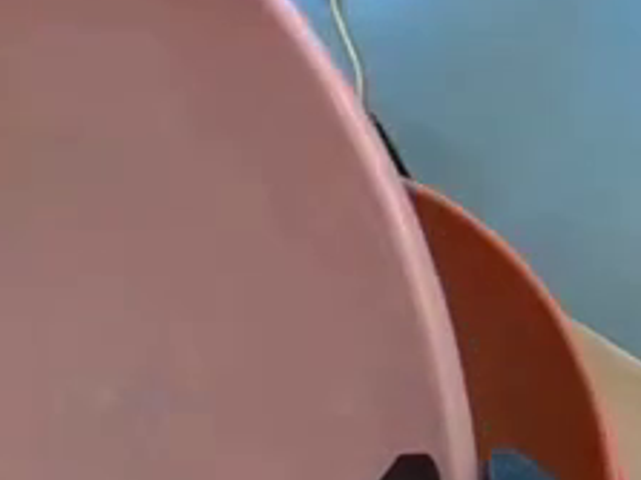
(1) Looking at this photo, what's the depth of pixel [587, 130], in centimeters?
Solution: 162.4 cm
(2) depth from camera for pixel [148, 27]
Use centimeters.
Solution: 13.3 cm
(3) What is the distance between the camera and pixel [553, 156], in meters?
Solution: 1.617 m
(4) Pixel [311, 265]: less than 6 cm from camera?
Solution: No
